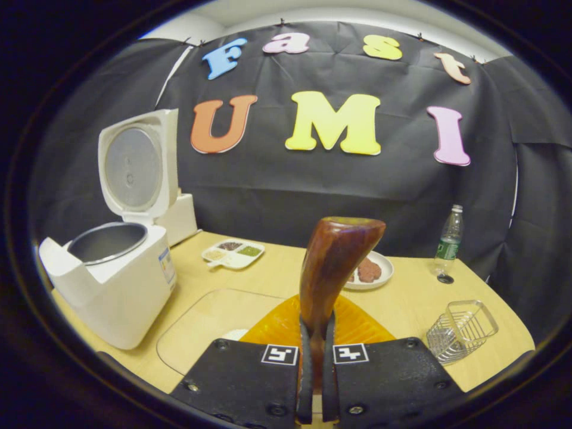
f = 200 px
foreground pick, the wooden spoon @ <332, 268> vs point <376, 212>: The wooden spoon @ <332, 268>
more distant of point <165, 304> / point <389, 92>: Point <389, 92>
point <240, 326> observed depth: 0.269m
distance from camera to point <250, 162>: 0.716m
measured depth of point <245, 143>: 0.698m
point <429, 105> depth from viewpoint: 0.492m
